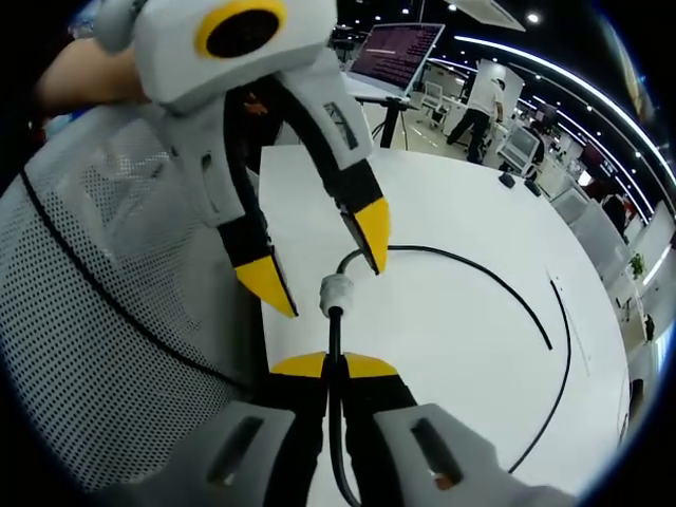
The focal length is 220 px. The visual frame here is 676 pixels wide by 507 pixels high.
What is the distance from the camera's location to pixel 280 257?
267mm

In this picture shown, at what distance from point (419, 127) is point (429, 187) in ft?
14.116

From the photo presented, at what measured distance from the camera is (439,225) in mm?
359

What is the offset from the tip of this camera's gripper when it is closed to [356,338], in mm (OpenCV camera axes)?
(15, 23, 91)

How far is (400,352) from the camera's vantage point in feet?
0.698

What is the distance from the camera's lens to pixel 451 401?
178 mm

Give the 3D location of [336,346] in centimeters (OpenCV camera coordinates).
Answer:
(-0.1, 5.0, 11.7)

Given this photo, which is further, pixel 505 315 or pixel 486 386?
pixel 505 315

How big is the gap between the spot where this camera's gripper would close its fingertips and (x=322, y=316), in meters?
0.103

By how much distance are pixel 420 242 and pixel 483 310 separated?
14.0cm

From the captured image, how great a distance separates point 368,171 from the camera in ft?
0.339

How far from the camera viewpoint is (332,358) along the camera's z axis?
0.366 ft

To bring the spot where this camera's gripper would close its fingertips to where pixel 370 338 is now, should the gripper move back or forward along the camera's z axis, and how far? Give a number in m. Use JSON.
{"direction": "forward", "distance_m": 0.094}

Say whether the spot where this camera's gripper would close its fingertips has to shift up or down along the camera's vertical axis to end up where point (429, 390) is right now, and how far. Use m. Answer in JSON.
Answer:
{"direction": "down", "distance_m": 0.077}

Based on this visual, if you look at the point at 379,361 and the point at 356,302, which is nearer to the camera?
the point at 379,361

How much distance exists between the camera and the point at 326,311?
131mm

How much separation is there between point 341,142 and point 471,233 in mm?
367

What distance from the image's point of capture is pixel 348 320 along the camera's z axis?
0.228m

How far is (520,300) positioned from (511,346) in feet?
0.325

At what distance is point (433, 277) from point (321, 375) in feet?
0.798

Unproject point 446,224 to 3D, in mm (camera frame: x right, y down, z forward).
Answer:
(194, -57, 365)

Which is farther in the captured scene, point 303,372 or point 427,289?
point 427,289

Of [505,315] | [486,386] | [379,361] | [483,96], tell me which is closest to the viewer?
[379,361]

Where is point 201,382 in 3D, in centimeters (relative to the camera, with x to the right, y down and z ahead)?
(-10.6, 9.9, 12.8)

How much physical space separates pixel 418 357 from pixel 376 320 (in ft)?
0.207

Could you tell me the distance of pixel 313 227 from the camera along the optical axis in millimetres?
307

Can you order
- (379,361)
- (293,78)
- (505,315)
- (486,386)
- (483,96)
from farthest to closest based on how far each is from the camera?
(483,96) > (505,315) > (486,386) > (379,361) > (293,78)
